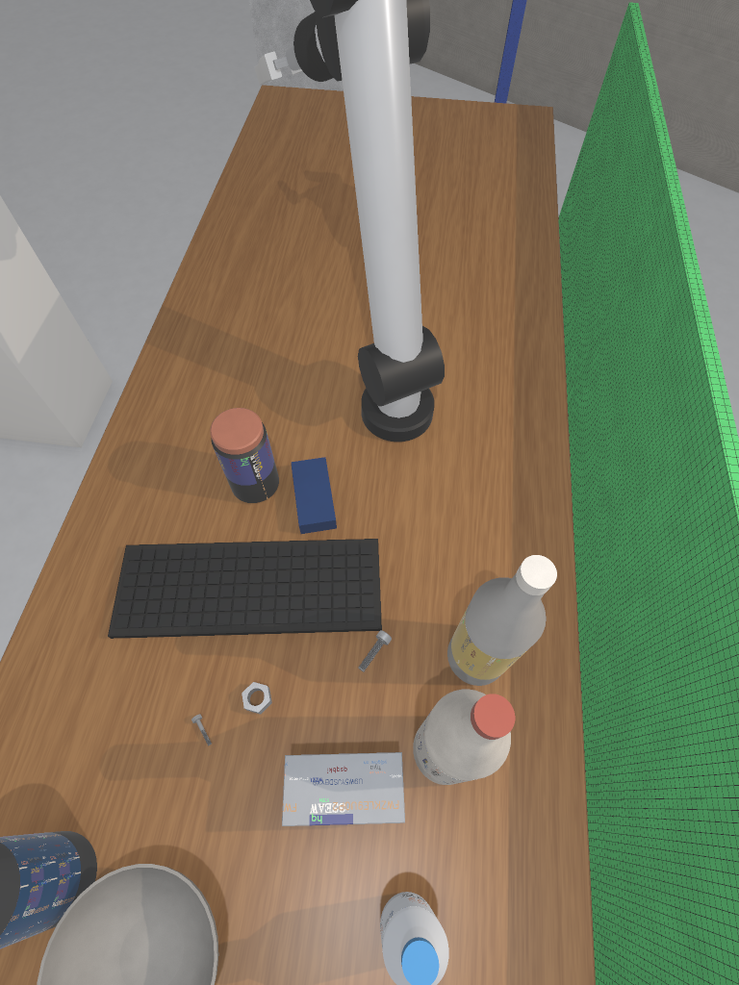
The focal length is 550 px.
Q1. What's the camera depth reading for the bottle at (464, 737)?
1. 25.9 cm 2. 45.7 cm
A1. 2.

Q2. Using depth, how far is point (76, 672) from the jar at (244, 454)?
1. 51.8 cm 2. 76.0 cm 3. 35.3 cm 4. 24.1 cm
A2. 3.

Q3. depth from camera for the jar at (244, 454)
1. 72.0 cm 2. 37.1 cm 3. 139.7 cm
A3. 1.

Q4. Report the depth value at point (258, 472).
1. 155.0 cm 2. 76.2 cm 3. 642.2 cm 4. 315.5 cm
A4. 2.

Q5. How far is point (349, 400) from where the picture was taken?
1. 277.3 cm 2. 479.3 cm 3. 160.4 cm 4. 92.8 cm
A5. 4.

